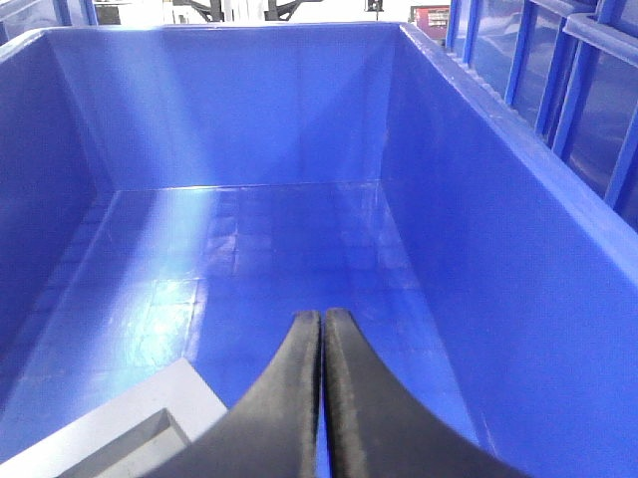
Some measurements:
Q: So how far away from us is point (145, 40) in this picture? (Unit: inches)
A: 17.9 in
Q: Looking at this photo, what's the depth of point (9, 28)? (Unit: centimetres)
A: 57.6 cm
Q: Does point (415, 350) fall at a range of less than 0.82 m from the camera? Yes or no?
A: yes
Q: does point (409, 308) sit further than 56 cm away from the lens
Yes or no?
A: no
